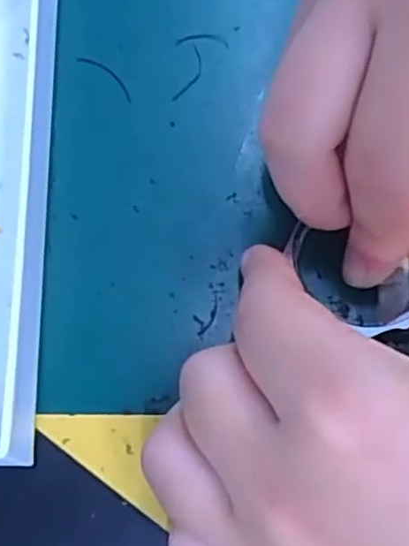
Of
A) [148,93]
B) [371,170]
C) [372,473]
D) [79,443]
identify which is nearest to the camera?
[372,473]

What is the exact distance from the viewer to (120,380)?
0.632 ft

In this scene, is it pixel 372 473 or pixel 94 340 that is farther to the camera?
pixel 94 340

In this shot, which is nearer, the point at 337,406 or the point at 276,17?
the point at 337,406

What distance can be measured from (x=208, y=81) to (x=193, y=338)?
86 millimetres

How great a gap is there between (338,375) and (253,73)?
129 mm

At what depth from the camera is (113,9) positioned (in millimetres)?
233

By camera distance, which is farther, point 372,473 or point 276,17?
point 276,17

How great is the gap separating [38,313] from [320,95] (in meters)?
0.098

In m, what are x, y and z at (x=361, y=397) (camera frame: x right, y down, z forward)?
(0.028, 0.022, 0.123)

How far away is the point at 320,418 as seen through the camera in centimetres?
12.3

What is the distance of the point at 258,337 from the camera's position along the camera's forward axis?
14.9cm

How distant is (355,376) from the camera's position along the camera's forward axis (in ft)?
0.411

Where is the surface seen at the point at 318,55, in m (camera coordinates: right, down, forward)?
(0.026, -0.049, 0.158)

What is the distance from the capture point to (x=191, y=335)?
0.197 metres

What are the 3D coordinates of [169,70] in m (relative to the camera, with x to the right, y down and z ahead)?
(-0.012, -0.066, 0.227)

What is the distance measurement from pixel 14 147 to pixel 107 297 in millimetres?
56

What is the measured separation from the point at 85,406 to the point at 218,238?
63 mm

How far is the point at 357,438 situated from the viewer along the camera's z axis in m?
0.121

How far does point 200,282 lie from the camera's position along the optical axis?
7.94 inches

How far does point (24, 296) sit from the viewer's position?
19.7cm

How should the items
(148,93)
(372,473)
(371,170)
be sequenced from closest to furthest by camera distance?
1. (372,473)
2. (371,170)
3. (148,93)

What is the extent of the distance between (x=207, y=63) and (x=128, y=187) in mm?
51
